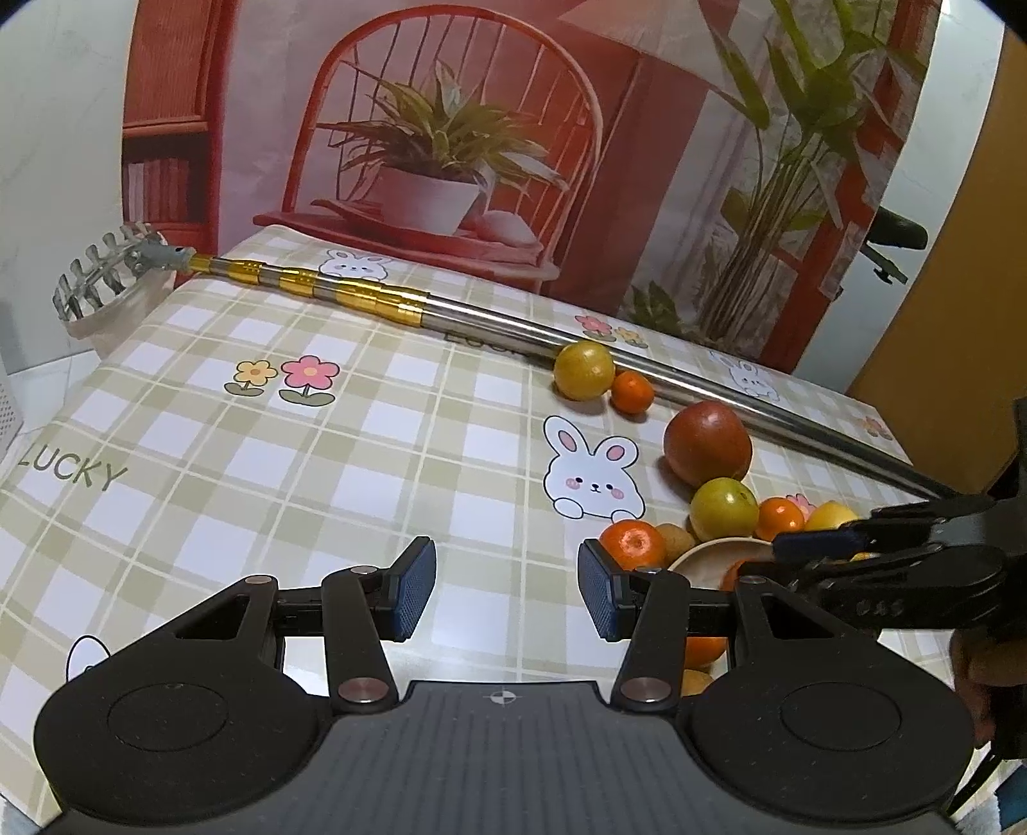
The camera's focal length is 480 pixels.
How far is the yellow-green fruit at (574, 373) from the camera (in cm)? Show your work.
Physical span ≈ 4.8 cm
Opposite edges: (554, 380), (613, 361)
Span in the image = √((613 − 554)² + (380 − 361)²) = 62 px
Depth = focal length × physical span / span in the image = 480 × 4.8 / 62 = 37.2 cm
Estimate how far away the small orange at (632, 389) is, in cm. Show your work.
Physical span ≈ 3.5 cm
Opposite edges: (632, 370), (632, 414)
Span in the image = 414 − 370 = 44 px
Depth = focal length × physical span / span in the image = 480 × 3.5 / 44 = 38.2 cm
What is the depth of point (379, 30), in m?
0.437
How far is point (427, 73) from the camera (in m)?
0.487
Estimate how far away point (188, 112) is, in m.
0.460
